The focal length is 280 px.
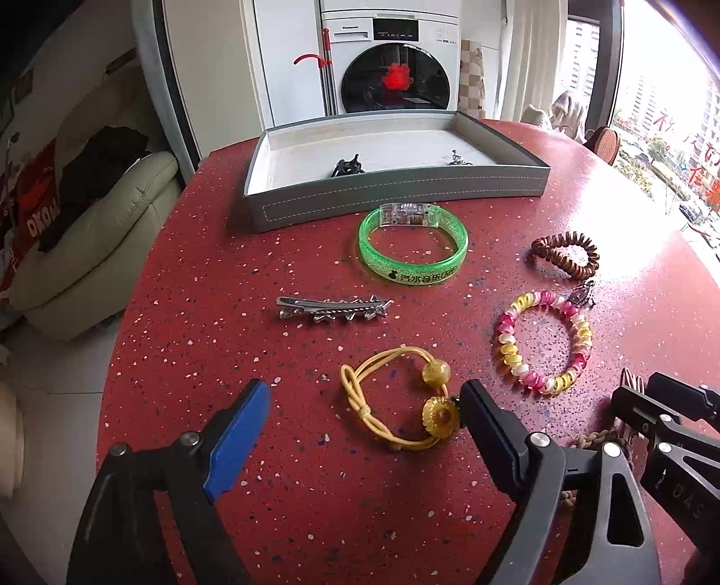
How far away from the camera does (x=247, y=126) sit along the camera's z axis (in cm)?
73.7

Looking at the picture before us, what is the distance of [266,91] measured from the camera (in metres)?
0.855

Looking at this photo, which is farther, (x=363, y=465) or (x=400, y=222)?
(x=400, y=222)

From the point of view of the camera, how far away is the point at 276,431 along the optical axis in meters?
0.120

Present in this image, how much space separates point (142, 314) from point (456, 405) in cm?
23.0

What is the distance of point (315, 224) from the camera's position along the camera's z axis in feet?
0.697

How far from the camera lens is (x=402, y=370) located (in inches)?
5.35

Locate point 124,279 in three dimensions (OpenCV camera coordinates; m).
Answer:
(-0.794, -0.094, 0.669)

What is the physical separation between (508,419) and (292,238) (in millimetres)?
186

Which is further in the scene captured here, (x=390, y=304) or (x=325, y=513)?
(x=390, y=304)

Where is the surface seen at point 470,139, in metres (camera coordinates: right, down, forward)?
(0.153, -0.241, 0.323)

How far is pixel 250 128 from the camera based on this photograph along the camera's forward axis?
74.8 cm

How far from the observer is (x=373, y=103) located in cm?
97.8

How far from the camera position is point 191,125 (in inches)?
26.23

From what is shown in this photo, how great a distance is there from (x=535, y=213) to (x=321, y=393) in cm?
24.1

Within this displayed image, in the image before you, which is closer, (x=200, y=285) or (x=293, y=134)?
(x=200, y=285)

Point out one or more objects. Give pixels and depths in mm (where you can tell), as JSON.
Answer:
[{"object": "grey tray", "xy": [405, 189], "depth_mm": 206}, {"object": "sofa", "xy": [90, 252]}, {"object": "pink-yellow bead bracelet", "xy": [545, 342]}, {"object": "green bangle", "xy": [413, 245]}, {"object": "washing machine", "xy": [392, 68]}, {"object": "brown coil tie", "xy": [565, 254]}]

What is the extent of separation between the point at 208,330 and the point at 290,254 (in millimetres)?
79
